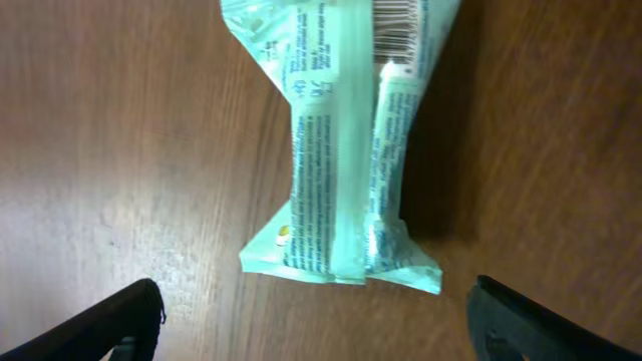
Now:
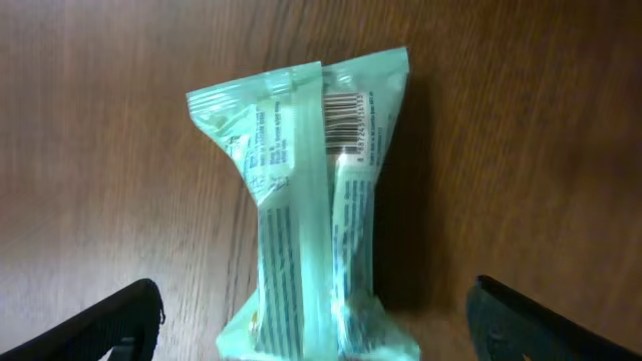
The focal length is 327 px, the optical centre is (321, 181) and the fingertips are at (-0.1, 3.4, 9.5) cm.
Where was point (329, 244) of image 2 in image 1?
[368, 158]
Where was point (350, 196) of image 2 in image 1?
[394, 108]
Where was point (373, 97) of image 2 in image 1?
[428, 3]
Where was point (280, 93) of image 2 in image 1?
out of view
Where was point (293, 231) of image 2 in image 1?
[332, 141]
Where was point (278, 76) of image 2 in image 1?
out of view
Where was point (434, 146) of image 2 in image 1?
[480, 69]
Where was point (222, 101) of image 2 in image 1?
[258, 2]
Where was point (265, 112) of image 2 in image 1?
[307, 14]
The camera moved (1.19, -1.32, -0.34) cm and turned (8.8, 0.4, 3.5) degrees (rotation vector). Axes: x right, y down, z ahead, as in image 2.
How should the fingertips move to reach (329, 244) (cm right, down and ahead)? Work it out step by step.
Match in image 1: (368, 158)
Lens distortion: small
Corrected for the turn = (368, 158) rotated by (-8.8, -0.4, -3.5) degrees = (366, 206)
Disparity in y = 206 - 244 = -38 px
Pixels from centre = 206 - 181 = 25 px
Depth = (focal length · move down - pixels from centre · move ahead) / disparity = (327 · (-1.32) - 25 · (-0.34)) / (-38) = (-431.64 - (-8.5)) / (-38) = -423.14 / (-38) = 11.1 cm
Right of the camera = (x - centre x) · depth / focal length = (329 - 321) · 11.1 / 327 = 0.3 cm
Down from the camera = (y - centre y) · depth / focal length = (244 - 181) · 11.1 / 327 = 2.1 cm
Offset = (right, down, depth) - fingertips = (0.3, 2.1, 11.1) - (-0.1, 3.4, 9.5) = (0.4, -1.3, 1.6) cm
Would closing now pinch that exact spot? no
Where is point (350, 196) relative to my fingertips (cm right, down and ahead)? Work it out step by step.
Match in image 1: (394, 108)
Lens distortion: small
Corrected for the turn = (394, 108) rotated by (-8.8, -0.4, -3.5) degrees = (387, 155)
Disparity in y = 155 - 196 = -41 px
Pixels from centre = 155 - 181 = -26 px
Depth = (focal length · move down - pixels from centre · move ahead) / disparity = (327 · (-1.32) - (-26) · (-0.34)) / (-41) = (-431.64 - 8.84) / (-41) = -440.48 / (-41) = 10.7 cm
Right of the camera = (x - centre x) · depth / focal length = (350 - 321) · 10.7 / 327 = 0.9 cm
Down from the camera = (y - centre y) · depth / focal length = (196 - 181) · 10.7 / 327 = 0.5 cm
Offset = (right, down, depth) - fingertips = (0.9, 0.5, 10.7) - (-0.1, 3.4, 9.5) = (1.0, -2.9, 1.2) cm
Would closing now pinch that exact spot? no
